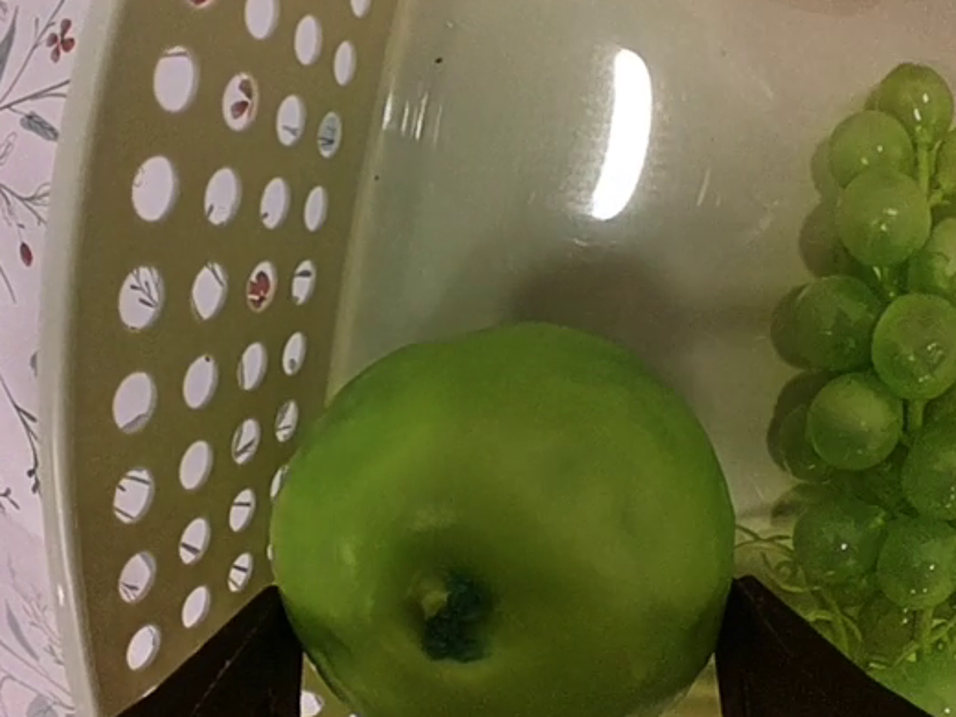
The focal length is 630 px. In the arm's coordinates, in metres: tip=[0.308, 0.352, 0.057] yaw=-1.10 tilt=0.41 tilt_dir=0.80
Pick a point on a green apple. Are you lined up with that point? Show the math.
Green apple: at (504, 528)
Where the gripper would land: (509, 617)
Offset right in the picture ≈ 0.002 m
Offset up in the picture ≈ 0.027 m
Picture right, in the arm's axes = (cos(yaw), sin(yaw)) = (cos(-1.10), sin(-1.10)) = (0.454, -0.891)
Picture up, in the arm's axes = (-sin(yaw), cos(yaw)) = (0.891, 0.454)
Move = offset right · picture right + offset up · picture up = 0.002 · (0.454, -0.891) + 0.027 · (0.891, 0.454) = (0.025, 0.010) m
Target = tip + move = (0.308, 0.352) + (0.025, 0.010) = (0.333, 0.362) m
Distance to move = √(0.025² + 0.010²) = 0.027 m
Lined up (within 0.02 m)? 0.027 ≥ 0.02, so no
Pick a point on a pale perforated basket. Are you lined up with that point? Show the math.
Pale perforated basket: at (394, 102)
Where the gripper would land: (509, 617)
Offset right in the picture ≈ -0.031 m
Offset up in the picture ≈ 0.095 m
Picture right, in the arm's axes = (cos(yaw), sin(yaw)) = (cos(-1.10), sin(-1.10)) = (0.454, -0.891)
Picture up, in the arm's axes = (-sin(yaw), cos(yaw)) = (0.891, 0.454)
Move = offset right · picture right + offset up · picture up = -0.031 · (0.454, -0.891) + 0.095 · (0.891, 0.454) = (0.071, 0.071) m
Target = tip + move = (0.308, 0.352) + (0.071, 0.071) = (0.379, 0.423) m
Distance to move = √(0.071² + 0.071²) = 0.100 m
Lined up (within 0.02 m)? 0.100 ≥ 0.02, so no
